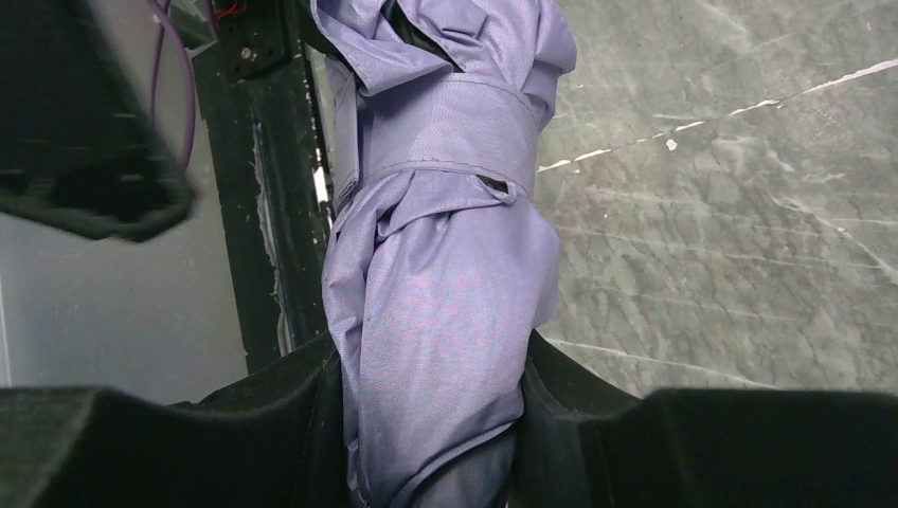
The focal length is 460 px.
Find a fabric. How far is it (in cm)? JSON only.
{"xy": [441, 264], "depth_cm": 9.2}
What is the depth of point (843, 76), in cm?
26.4
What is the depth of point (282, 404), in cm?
6.5
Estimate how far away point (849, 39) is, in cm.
26.3
